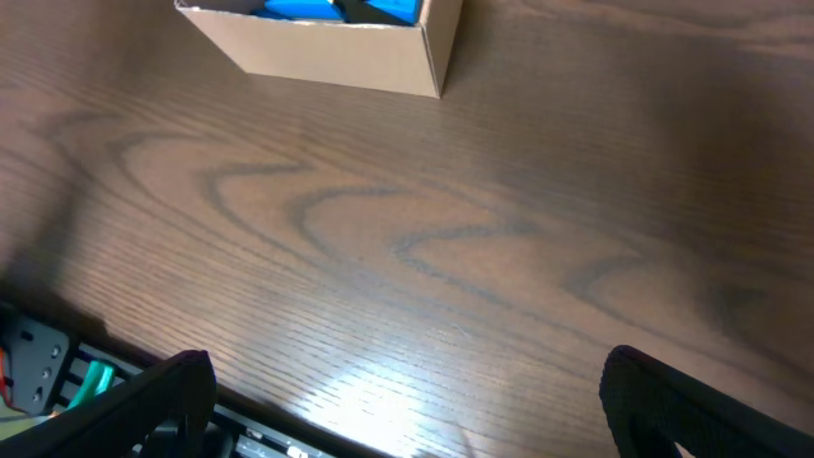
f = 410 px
[INFO] planar gripper move to the box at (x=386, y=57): 1.4 cm to the left, then 5.9 cm up
